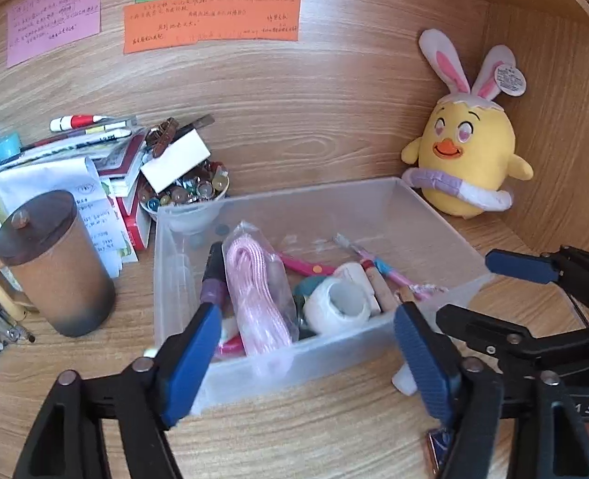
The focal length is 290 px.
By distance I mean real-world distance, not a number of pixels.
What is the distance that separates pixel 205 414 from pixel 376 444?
129 mm

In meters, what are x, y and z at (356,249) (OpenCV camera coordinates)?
(0.068, 0.011, 0.313)

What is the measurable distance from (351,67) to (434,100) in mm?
163

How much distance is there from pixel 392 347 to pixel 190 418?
176mm

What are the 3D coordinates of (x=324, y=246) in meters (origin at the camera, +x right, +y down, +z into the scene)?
(0.034, 0.008, 0.324)

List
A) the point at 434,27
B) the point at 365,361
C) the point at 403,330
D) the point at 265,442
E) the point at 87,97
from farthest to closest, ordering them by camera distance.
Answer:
the point at 434,27 → the point at 87,97 → the point at 365,361 → the point at 265,442 → the point at 403,330

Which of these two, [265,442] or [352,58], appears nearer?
[265,442]

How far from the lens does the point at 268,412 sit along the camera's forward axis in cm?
18.8

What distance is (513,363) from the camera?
0.09 meters

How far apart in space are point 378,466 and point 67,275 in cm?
27.6

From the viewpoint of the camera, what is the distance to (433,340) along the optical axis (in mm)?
81

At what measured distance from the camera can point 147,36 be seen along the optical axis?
0.23 m

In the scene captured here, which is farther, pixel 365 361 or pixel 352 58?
pixel 352 58

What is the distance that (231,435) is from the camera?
0.17 m

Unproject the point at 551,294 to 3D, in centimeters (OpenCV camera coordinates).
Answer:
(34.5, 7.9, 26.7)

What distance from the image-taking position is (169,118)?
0.919 ft

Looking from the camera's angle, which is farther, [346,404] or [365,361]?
[365,361]

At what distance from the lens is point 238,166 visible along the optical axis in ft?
1.24

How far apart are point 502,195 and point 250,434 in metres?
0.38

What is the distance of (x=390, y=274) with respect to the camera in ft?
0.93

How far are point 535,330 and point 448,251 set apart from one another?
6.22 inches

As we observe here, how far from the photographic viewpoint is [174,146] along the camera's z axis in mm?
268

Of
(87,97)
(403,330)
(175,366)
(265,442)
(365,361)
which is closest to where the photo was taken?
(175,366)
